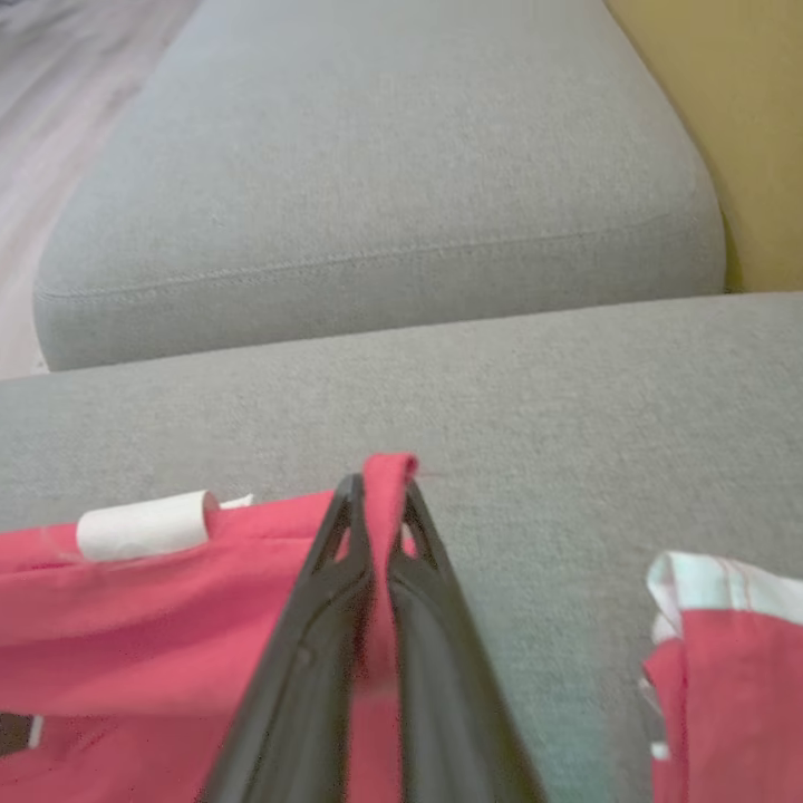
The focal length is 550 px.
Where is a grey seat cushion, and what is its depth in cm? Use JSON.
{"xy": [392, 163], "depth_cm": 40.2}
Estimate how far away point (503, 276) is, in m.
0.375
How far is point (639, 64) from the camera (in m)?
0.471
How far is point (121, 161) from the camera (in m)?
0.489
